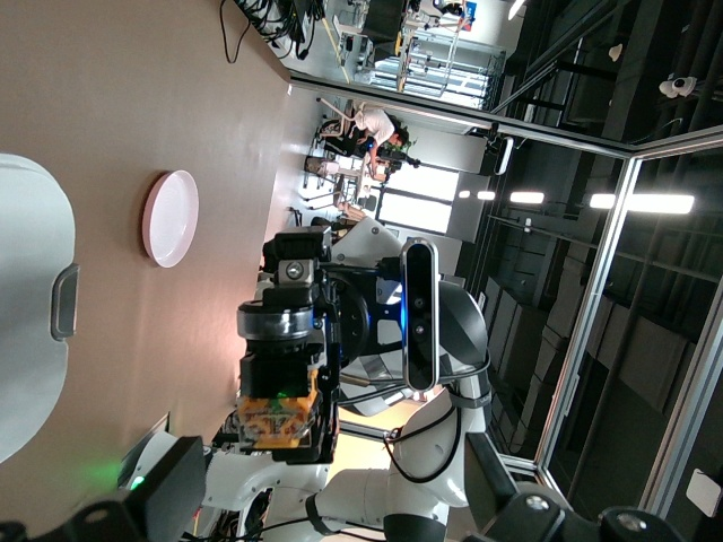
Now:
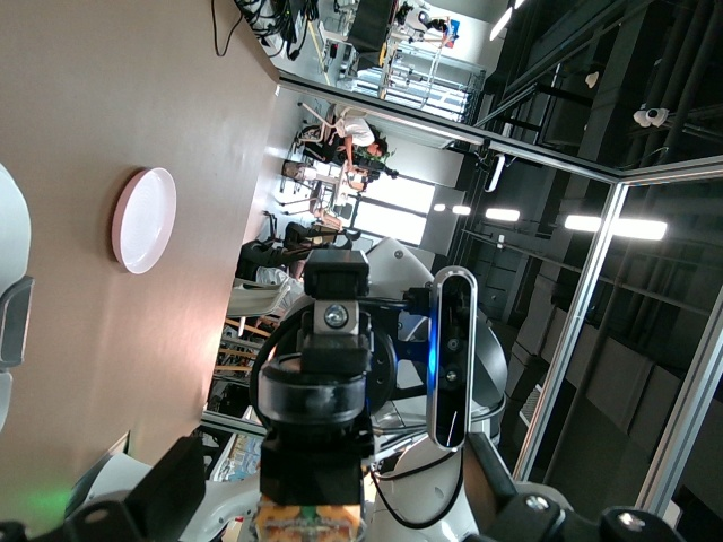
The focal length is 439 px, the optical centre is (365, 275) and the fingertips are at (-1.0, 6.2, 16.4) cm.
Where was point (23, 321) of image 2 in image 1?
[73, 301]
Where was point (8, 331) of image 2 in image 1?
[63, 306]
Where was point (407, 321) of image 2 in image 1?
[385, 287]
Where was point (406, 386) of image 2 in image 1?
[386, 342]
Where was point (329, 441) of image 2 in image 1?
[286, 353]
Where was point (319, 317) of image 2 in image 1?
[282, 272]
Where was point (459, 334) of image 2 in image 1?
[423, 292]
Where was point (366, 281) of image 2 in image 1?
[321, 246]
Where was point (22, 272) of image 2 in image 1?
[70, 261]
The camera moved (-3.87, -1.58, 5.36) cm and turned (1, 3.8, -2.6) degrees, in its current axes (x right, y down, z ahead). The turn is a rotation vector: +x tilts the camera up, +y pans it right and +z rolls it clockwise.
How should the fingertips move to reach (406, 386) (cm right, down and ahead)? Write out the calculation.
Match in image 1: (386, 342)
Lens distortion: small
With the camera's turn undone = (386, 342) rotated by (-1, -3.8, 2.6) degrees = (354, 350)
Shift in x = 354 − 406 = -52 px
Pixels from centre = 354 − 365 = -11 px
Depth = (focal length × move right − pixels from centre × move ahead) ÷ shift = (439 × (-3.87) − (-11) × 5.36) ÷ (-52) = (-1698.93 − (-58.96)) ÷ (-52) = -1639.97 ÷ (-52) = 31.5 cm
Right of the camera = (x − centre x) × depth ÷ focal length = (406 − 365) × 31.5 ÷ 439 = 2.9 cm
Down from the camera = (y − centre y) × depth ÷ focal length = (386 − 275) × 31.5 ÷ 439 = 8.0 cm
From the fingertips = (right, down, depth) − fingertips = (2.9, 8.0, 31.5) − (-1.0, 6.2, 16.4) = (3.9, 1.8, 15.1) cm
Between the fingers? no
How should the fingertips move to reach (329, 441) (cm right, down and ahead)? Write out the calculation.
Match in image 1: (286, 353)
Lens distortion: small
With the camera's turn undone = (286, 353) rotated by (-1, -3.8, 2.6) degrees = (252, 358)
Shift in y = 358 − 441 = -83 px
Pixels from centre = 358 − 275 = 83 px
Depth = (focal length × move down − pixels from centre × move ahead) ÷ shift = (439 × (-1.58) − 83 × 5.36) ÷ (-83) = (-693.62 − 444.88) ÷ (-83) = -1138.5 ÷ (-83) = 13.7 cm
Right of the camera = (x − centre x) × depth ÷ focal length = (329 − 365) × 13.7 ÷ 439 = -1.1 cm
Down from the camera = (y − centre y) × depth ÷ focal length = (441 − 275) × 13.7 ÷ 439 = 5.2 cm
From the fingertips = (right, down, depth) − fingertips = (-1.1, 5.2, 13.7) − (-1.0, 6.2, 16.4) = (-0.1, -1.0, -2.7) cm
Between the fingers? maybe
